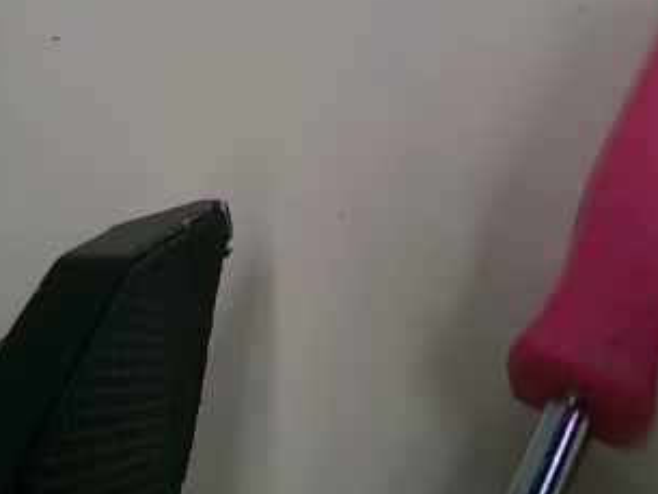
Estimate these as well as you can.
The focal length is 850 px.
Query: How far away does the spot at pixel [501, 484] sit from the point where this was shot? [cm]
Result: 9.5 centimeters.
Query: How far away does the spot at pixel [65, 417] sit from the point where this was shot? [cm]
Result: 6.5 centimeters.
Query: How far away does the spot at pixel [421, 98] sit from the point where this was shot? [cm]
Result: 12.8 centimeters.
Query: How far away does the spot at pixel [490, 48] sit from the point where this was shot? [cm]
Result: 13.2 centimeters.
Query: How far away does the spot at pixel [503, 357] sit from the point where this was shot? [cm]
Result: 10.4 centimeters.
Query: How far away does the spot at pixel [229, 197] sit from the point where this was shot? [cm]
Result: 12.3 centimeters.
